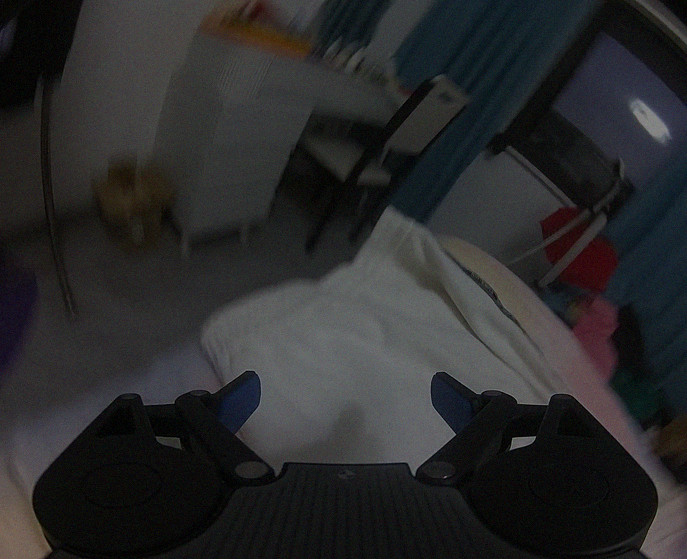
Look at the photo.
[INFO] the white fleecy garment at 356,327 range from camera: 329 millimetres.
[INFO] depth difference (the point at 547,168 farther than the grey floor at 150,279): 530 millimetres.
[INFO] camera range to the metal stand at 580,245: 1054 millimetres.
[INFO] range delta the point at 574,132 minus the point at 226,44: 719 millimetres.
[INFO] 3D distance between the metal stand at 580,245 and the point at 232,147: 1374 millimetres.
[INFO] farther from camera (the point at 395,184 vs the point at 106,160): The point at 395,184.
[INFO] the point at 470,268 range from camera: 655 millimetres.
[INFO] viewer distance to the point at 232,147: 926 millimetres.
